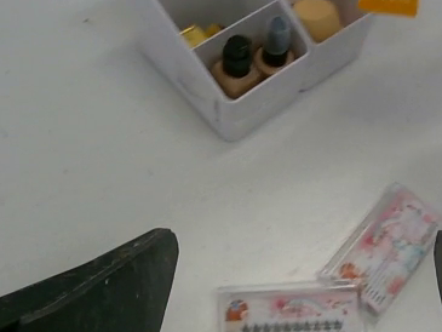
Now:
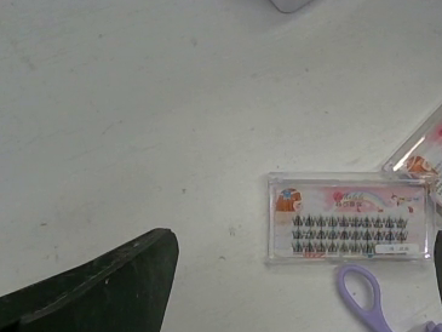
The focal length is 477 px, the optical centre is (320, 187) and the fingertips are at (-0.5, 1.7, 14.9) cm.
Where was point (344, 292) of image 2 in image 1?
out of view
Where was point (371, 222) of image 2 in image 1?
[310, 326]
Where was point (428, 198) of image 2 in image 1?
[359, 300]
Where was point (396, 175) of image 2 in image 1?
[331, 281]
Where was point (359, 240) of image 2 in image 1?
out of view
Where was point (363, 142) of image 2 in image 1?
[301, 253]
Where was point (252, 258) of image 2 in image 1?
out of view
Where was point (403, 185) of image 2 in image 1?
[337, 291]
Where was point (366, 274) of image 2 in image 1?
out of view
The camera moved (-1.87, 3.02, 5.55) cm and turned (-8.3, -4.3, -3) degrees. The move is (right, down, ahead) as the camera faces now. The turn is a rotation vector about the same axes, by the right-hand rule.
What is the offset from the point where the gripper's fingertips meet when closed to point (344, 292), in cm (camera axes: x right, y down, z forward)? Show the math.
Match in image 1: out of view, so can't triangulate
Estimated depth ≈ 32.6 cm
Right of the camera = (x − centre x) × depth ÷ focal length = (344 − 320) × 32.6 ÷ 477 = 1.6 cm
Down from the camera = (y − centre y) × depth ÷ focal length = (292 − 187) × 32.6 ÷ 477 = 7.2 cm
From the fingertips = (right, down, depth) − fingertips = (1.6, 7.2, 32.6) − (-0.5, 1.7, 14.9) = (2.1, 5.5, 17.7) cm
If I closed now, would that point be between the fingertips? no
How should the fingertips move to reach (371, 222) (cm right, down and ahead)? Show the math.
Match in image 1: (310, 326)
Lens distortion: small
Corrected for the turn = (310, 326) rotated by (8.3, 4.3, 3) degrees = (340, 254)
Shift in y = 254 − 222 = 32 px
Pixels from centre = 254 − 187 = 67 px
Depth = (focal length × move down − pixels from centre × move ahead) ÷ shift = (477 × 3.02 − 67 × 5.55) ÷ 32 = (1440.54 − 371.85) ÷ 32 = 1068.69 ÷ 32 = 33.4 cm
Right of the camera = (x − centre x) × depth ÷ focal length = (371 − 320) × 33.4 ÷ 477 = 3.6 cm
Down from the camera = (y − centre y) × depth ÷ focal length = (222 − 187) × 33.4 ÷ 477 = 2.5 cm
From the fingertips = (right, down, depth) − fingertips = (3.6, 2.5, 33.4) − (-0.5, 1.7, 14.9) = (4.1, 0.8, 18.5) cm
If I closed now, would that point be between the fingertips? no
